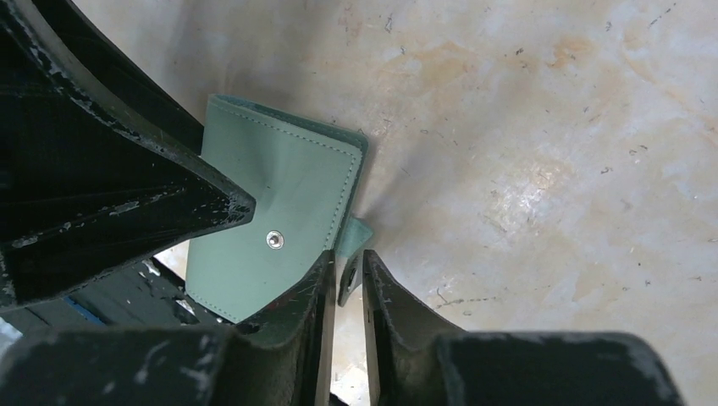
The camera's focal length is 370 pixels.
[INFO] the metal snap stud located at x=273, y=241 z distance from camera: 17 cm
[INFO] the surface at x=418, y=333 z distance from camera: 7 cm
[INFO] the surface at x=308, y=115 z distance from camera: 17 cm
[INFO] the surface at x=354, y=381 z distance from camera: 21 cm
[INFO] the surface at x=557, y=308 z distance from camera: 17 cm
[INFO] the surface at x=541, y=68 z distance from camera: 14 cm
